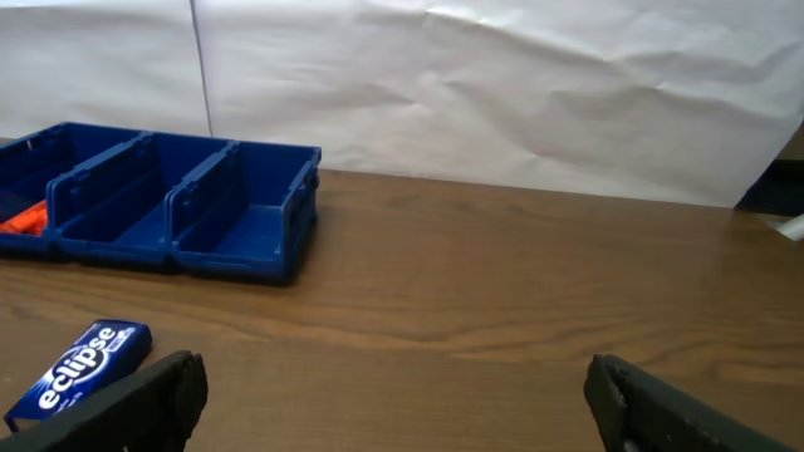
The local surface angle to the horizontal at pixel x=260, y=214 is 2°.
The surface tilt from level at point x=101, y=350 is 6°.
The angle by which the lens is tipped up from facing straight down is 60°.
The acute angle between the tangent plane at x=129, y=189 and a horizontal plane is 88°.
